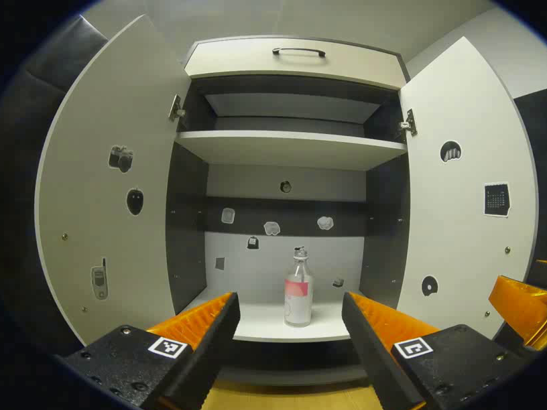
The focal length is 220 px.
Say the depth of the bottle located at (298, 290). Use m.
0.398 m
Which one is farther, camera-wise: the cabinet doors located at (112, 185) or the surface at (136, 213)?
The surface at (136, 213)
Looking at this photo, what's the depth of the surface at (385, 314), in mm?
101 mm
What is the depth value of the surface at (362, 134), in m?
0.625 m
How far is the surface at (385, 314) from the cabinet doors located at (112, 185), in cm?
31.2 cm
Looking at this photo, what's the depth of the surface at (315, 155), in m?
0.505 m
